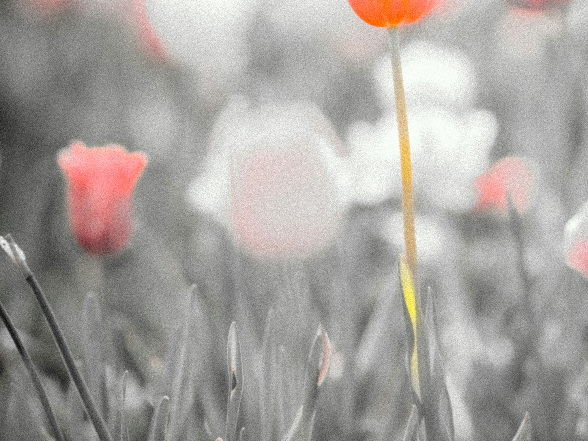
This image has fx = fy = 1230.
What's the spatial distance between the tulip stem near (405, 158) and the surface at (569, 319)? Use centimeters. Digits only.
Answer:
28.0
What's the spatial distance between the surface at (294, 194) and the surface at (584, 234)? Use centimeters. Digits only.
Answer:
18.6
closest to cam between the surface at (569, 319) and the surface at (429, 369)?
Answer:
surface at (429, 369)
Depth order question: does the surface at (294, 194) come after the tulip stem near (405, 158) going away from the camera?
Answer:
Yep
